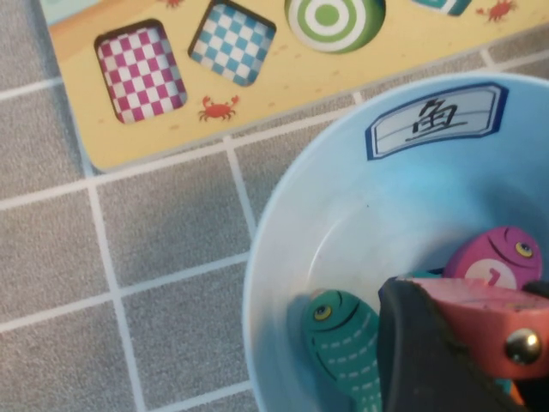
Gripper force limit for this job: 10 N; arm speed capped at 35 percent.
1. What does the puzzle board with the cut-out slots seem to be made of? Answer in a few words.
Painted wood
2. what depth is point <307, 354> at
6.1in
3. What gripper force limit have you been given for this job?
My gripper force limit for this job is 10 N.
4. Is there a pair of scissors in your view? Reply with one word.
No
5. Estimate the true distance between point <447, 21> and point <290, 99>.
2.5in
6. What's the range from the camera to the green fish @ <343, 343>?
5.9in
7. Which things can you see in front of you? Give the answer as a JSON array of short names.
["blue bowl", "label with a handwritten character", "teal toy fish", "purple toy fish", "puzzle board", "gripper", "tiled surface"]
